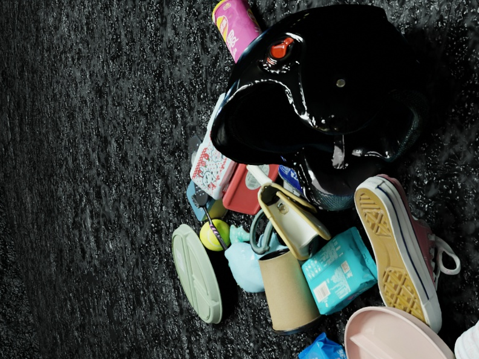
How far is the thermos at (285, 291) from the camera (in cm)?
92.1
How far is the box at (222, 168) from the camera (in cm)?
98.0
